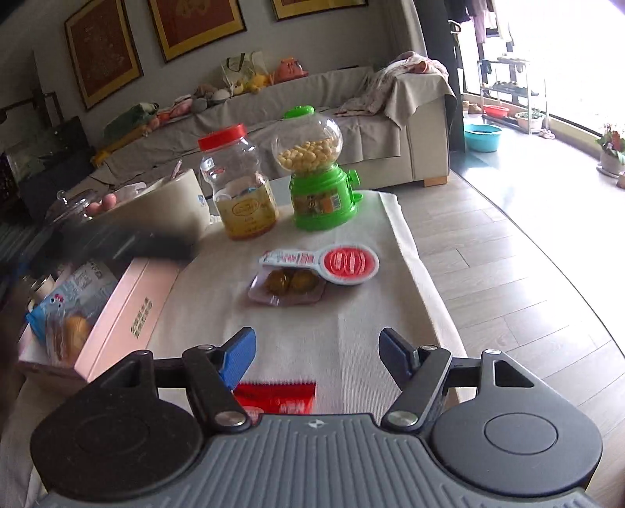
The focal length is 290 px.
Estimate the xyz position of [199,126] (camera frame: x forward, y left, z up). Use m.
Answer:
(1.778, 0.841, 0.984)

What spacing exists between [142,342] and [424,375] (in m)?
0.283

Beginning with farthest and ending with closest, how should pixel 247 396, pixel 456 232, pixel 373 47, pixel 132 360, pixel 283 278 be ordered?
pixel 373 47, pixel 456 232, pixel 283 278, pixel 247 396, pixel 132 360

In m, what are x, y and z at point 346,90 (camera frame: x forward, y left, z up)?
(1.699, -0.195, 1.170)

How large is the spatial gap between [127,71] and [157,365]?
8.771 feet

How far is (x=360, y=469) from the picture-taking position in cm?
4.2

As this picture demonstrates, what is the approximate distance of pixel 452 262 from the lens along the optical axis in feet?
3.312

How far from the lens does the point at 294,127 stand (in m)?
0.313

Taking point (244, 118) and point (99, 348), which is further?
point (244, 118)

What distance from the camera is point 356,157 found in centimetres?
138.4

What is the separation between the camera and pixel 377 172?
145.9 cm

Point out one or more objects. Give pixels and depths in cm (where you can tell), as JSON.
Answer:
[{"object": "cream tub", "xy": [163, 206], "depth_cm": 35.7}, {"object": "blue-wrapped pastry", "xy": [63, 320]}, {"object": "red snack packet", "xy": [275, 398], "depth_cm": 18.5}, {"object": "pink box", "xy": [128, 308], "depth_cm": 24.6}, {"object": "red-lidded clear jar", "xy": [240, 183]}, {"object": "green candy dispenser", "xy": [316, 171], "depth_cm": 33.6}]

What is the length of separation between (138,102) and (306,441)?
2638 millimetres

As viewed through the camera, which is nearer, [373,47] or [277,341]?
[277,341]

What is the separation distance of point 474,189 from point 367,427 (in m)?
1.699

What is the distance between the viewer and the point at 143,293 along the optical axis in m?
0.275

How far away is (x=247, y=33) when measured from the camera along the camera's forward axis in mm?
1579

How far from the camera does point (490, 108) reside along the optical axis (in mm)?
2600
